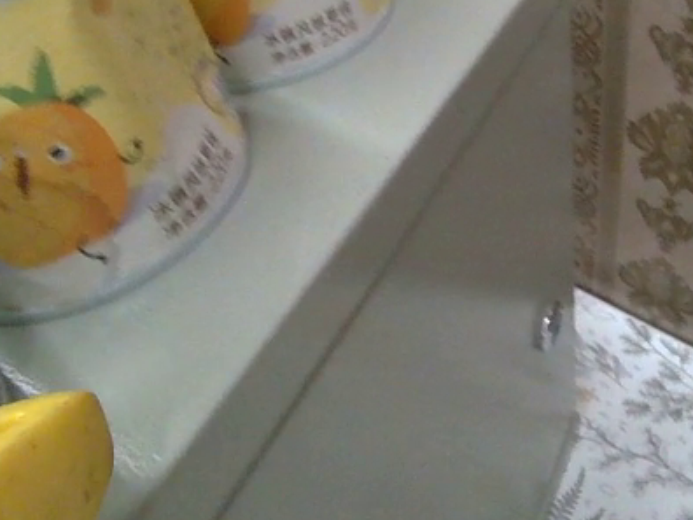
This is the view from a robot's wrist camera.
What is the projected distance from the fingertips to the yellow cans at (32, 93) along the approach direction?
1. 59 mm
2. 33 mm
2
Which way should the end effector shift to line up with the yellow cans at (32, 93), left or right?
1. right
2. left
2
